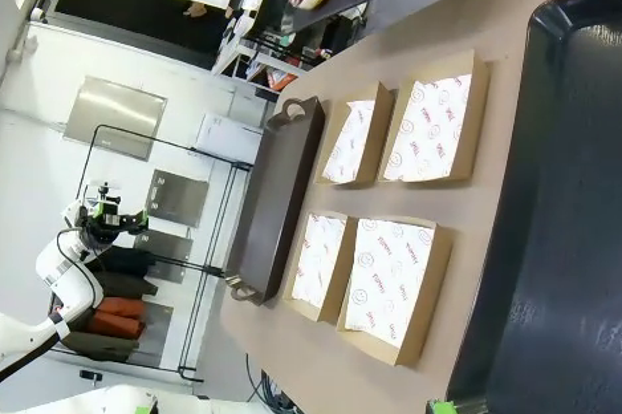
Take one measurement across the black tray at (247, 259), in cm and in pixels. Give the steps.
True span: about 41.4 cm
Opposite edges: (246, 299), (300, 102)
Span in the image = sqrt((300 - 246)^2 + (299 - 102)^2) = 204 px
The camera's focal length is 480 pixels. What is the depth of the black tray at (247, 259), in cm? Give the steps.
Depth = focal length * true span / span in the image = 480 * 41.4 / 204 = 97.4 cm
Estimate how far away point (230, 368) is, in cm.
357.8
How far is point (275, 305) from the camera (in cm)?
83.6
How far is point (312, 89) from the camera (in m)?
0.912
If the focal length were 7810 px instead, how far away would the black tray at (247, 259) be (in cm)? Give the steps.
Depth = focal length * true span / span in the image = 7810 * 41.4 / 204 = 1585.0 cm
